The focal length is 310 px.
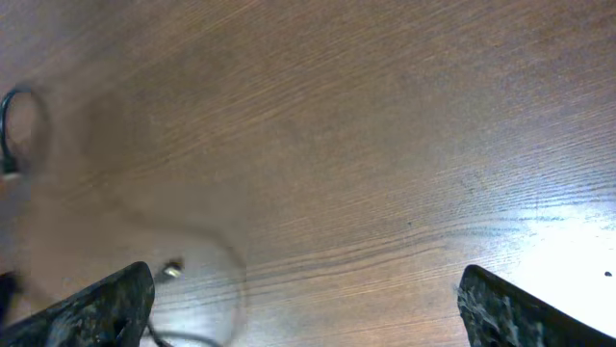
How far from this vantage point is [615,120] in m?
0.240

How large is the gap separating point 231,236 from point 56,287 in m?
0.297

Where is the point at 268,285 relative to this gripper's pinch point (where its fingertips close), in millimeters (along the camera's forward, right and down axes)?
(256, -42, 93)

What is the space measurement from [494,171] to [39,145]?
502mm

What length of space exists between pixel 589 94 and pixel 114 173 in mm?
465

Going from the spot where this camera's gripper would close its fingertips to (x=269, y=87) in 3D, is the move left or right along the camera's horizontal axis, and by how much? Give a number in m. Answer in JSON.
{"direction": "left", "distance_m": 0.034}

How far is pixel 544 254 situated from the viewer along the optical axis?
0.904 feet

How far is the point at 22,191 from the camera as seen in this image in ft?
1.328

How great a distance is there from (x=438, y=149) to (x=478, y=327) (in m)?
0.211

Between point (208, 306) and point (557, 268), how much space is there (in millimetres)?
367

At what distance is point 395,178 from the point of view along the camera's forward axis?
290mm

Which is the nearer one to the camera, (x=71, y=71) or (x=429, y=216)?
(x=429, y=216)

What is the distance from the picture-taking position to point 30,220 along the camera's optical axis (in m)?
0.414

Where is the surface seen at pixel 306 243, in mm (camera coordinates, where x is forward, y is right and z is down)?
(327, 1, 74)

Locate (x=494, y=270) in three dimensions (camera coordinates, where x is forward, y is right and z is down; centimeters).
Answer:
(28.9, 17.6, 9.1)

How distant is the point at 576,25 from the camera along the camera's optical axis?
23.2 cm

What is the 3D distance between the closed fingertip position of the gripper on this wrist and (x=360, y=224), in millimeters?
221

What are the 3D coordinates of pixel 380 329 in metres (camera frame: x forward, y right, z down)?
(0.332, 0.081, 0.167)

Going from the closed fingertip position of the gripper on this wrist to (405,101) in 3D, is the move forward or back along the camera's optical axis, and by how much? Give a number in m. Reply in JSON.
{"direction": "forward", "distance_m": 0.177}

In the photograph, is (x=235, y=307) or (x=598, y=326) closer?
(x=598, y=326)

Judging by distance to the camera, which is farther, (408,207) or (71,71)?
(71,71)

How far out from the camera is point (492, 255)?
0.939ft

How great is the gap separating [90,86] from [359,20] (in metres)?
0.295

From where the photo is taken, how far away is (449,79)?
0.260 metres

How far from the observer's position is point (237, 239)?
0.345 meters

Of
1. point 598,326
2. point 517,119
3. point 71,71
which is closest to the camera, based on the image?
point 517,119

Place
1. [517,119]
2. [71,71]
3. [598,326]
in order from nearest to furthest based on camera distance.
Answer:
[517,119] → [598,326] → [71,71]
